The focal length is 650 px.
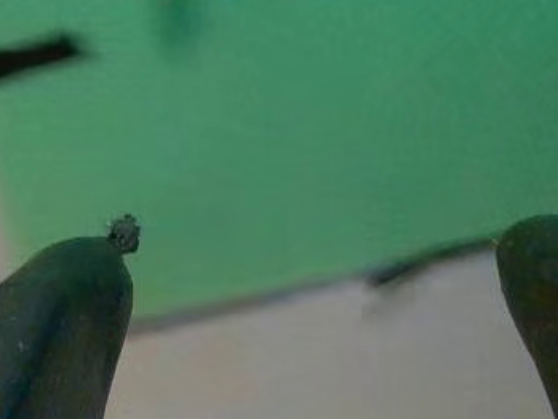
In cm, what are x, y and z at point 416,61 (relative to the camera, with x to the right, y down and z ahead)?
(7.7, -8.4, 36.6)

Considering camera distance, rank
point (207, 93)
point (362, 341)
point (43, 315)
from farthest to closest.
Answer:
point (362, 341) > point (207, 93) > point (43, 315)

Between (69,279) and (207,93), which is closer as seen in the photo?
(69,279)

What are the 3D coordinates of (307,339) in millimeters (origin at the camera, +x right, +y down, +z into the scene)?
(22, 99, 501)

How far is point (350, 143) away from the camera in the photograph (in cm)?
39.0

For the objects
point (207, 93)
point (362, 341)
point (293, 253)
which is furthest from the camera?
point (362, 341)

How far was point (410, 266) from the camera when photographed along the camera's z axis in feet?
1.561

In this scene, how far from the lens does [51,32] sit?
0.303m

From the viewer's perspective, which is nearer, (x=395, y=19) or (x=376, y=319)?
(x=395, y=19)

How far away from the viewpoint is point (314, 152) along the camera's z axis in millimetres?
388

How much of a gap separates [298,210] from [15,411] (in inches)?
13.93

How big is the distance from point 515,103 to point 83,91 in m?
0.258

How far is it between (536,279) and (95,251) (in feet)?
0.199

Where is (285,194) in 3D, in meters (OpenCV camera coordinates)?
(0.004, -0.010, 0.402)

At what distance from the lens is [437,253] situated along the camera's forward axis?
1.556 ft

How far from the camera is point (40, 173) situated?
0.350 m

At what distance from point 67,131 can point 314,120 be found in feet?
0.446

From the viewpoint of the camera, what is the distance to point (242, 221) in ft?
1.335

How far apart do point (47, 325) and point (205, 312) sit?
386 mm

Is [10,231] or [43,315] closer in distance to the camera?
[43,315]

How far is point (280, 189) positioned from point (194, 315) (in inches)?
4.61

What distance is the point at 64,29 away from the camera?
0.996 ft

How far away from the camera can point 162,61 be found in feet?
1.069
